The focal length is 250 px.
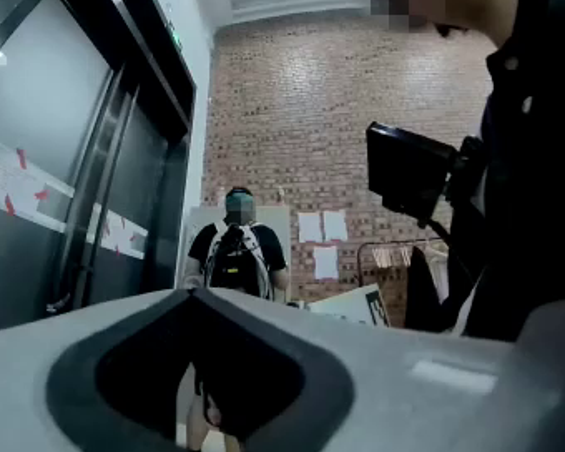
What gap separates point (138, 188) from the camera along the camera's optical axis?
1709 millimetres

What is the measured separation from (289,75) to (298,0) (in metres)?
2.106

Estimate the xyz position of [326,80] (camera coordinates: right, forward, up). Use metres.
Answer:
(0.702, 3.163, 1.915)

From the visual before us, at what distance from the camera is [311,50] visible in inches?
131.89

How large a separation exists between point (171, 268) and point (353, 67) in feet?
11.412

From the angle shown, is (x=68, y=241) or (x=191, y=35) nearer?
(x=68, y=241)

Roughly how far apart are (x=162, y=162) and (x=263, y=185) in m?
1.121

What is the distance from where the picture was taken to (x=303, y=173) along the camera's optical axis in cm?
277.8

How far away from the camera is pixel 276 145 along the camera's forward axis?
9.454 feet

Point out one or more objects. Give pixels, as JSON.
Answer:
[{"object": "person", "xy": [235, 248]}]

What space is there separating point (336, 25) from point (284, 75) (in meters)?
1.560

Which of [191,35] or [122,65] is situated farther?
[191,35]

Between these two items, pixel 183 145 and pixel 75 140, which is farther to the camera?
pixel 183 145

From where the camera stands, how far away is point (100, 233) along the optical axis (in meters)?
1.181

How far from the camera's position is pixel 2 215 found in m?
0.588

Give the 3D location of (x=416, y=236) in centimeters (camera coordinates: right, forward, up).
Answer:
(134.1, 260.0, -13.9)

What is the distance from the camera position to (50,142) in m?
0.804

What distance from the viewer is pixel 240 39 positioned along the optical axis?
3479 mm
